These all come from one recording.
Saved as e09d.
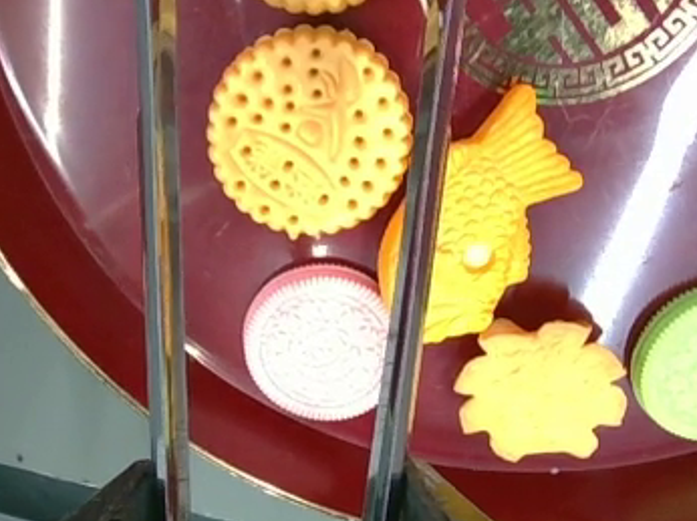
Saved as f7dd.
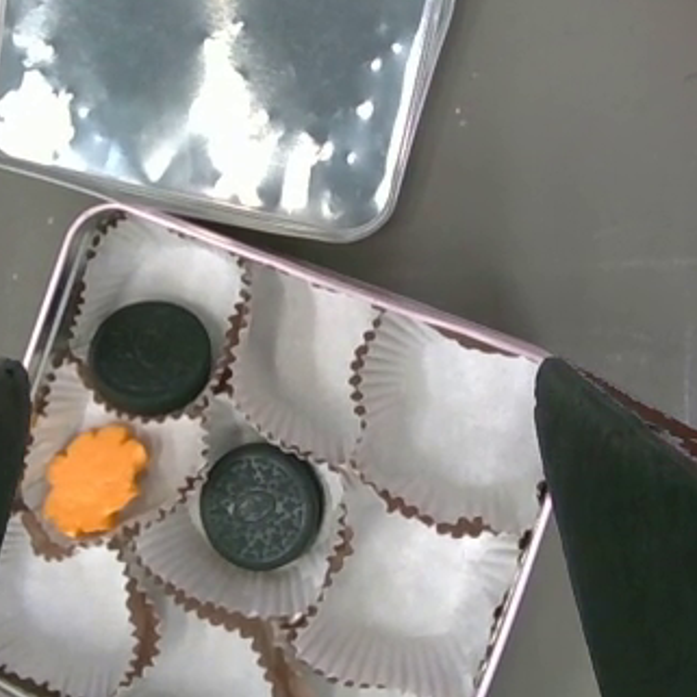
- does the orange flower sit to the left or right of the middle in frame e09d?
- right
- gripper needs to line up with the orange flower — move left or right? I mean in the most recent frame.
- left
